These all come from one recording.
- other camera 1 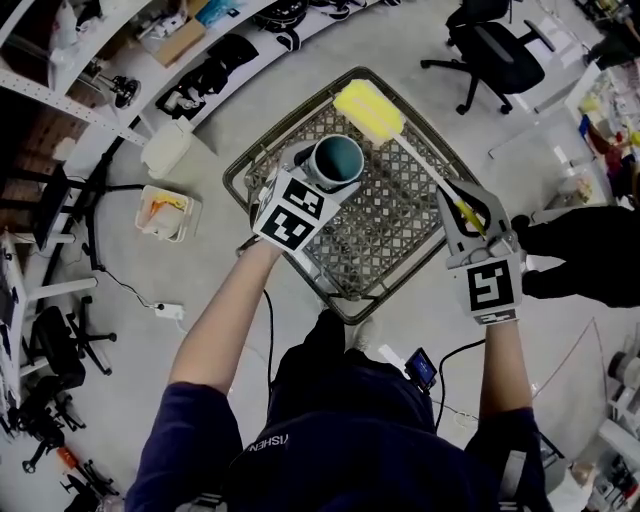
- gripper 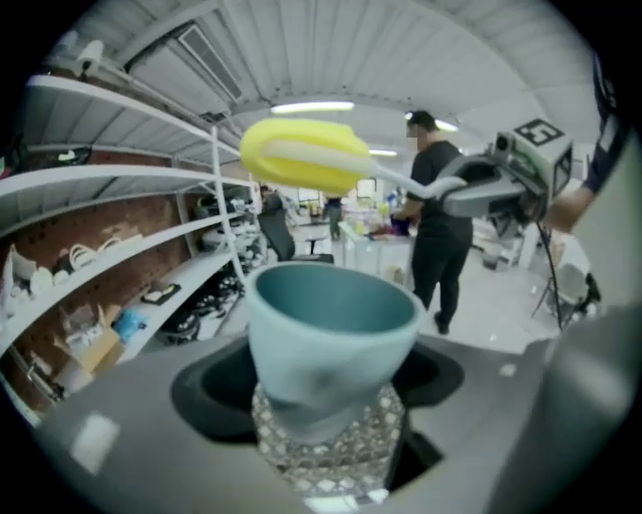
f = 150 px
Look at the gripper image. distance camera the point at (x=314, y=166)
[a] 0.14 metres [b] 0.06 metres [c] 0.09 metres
c
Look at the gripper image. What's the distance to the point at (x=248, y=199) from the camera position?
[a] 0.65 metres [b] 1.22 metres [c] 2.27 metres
c
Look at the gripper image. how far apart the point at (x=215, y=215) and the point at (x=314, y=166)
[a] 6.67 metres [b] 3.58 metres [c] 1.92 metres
c
